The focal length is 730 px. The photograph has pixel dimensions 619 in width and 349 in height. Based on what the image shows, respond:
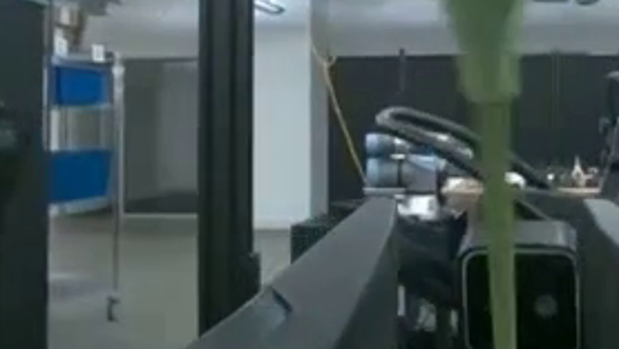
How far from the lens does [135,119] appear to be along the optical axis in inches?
194.14

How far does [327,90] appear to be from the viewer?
4.93 metres

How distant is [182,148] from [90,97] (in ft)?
2.50

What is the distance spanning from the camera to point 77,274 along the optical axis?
4.88 metres

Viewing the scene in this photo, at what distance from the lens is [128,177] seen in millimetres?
4954

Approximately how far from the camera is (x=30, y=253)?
302.5 centimetres

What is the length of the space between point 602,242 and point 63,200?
14.199ft

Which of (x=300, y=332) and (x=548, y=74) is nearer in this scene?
(x=300, y=332)

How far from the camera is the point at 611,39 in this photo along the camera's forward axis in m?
4.25

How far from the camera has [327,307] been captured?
72 millimetres

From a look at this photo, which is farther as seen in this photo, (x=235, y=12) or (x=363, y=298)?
(x=235, y=12)

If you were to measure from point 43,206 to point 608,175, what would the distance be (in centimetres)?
292.3

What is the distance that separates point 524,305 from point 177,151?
4.76 meters

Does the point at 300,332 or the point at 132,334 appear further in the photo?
the point at 132,334

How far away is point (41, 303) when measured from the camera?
308.1 centimetres

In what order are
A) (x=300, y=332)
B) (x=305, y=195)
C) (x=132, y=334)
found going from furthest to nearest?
(x=305, y=195)
(x=132, y=334)
(x=300, y=332)

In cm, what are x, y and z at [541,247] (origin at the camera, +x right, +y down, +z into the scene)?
(8.6, 2.7, 26.3)

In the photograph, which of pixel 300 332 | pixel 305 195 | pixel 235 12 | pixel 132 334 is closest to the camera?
pixel 300 332

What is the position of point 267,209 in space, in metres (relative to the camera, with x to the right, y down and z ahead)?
(-0.267, 0.224, 5.050)

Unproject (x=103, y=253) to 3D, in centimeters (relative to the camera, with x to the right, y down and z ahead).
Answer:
(-128.4, 49.0, 492.8)

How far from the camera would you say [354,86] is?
486.0 centimetres

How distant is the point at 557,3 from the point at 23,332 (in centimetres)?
341.0

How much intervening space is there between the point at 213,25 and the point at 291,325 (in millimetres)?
539
